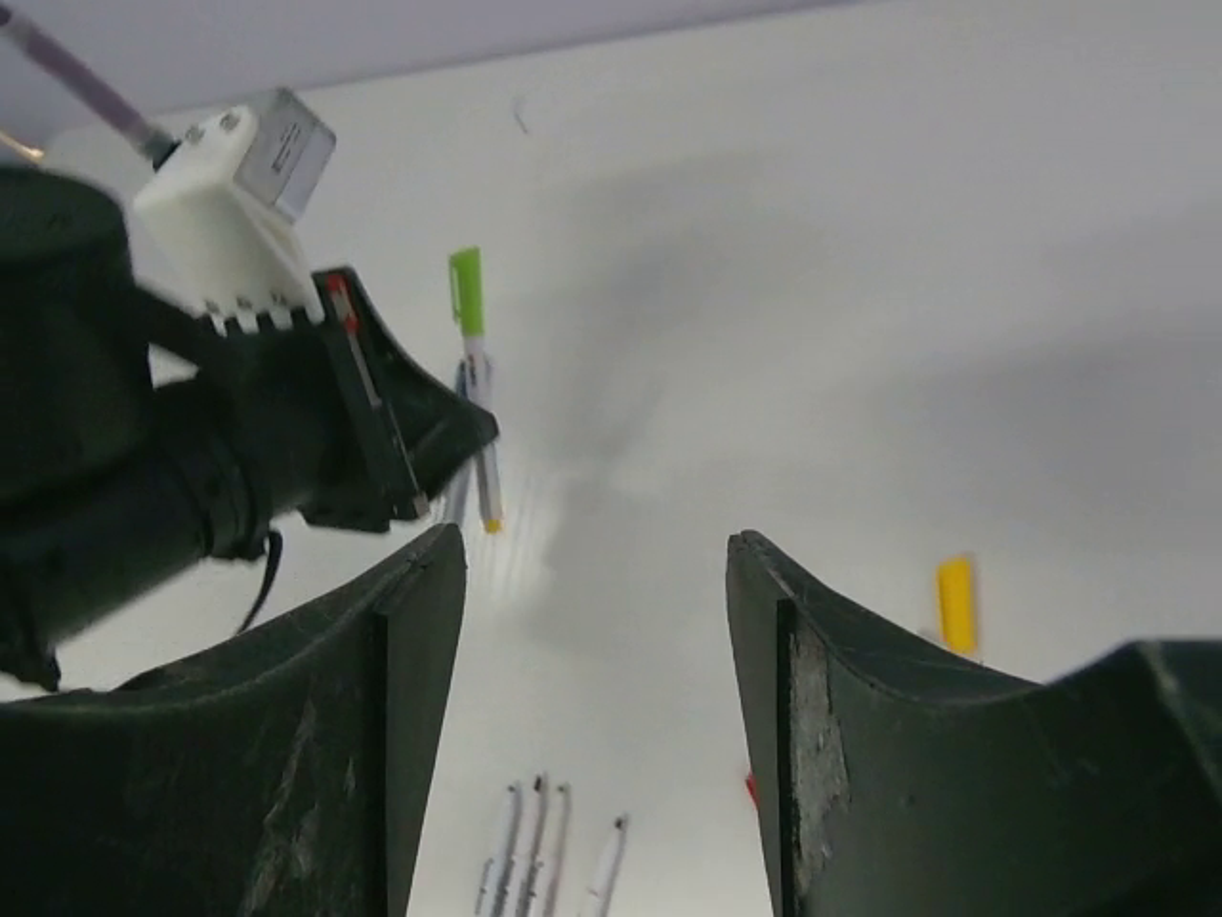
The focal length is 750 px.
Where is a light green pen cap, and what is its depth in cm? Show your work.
Location: (464, 262)
Edges: (464, 249), (469, 335)
Apparent span = sqrt((469 - 464)^2 + (335 - 249)^2) = 86 px
True span: about 4.0 cm
Depth = focal length * true span / apparent span = 750 * 4.0 / 86 = 34.9 cm
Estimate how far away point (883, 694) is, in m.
0.065
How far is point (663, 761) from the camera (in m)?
0.355
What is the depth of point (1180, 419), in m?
0.344
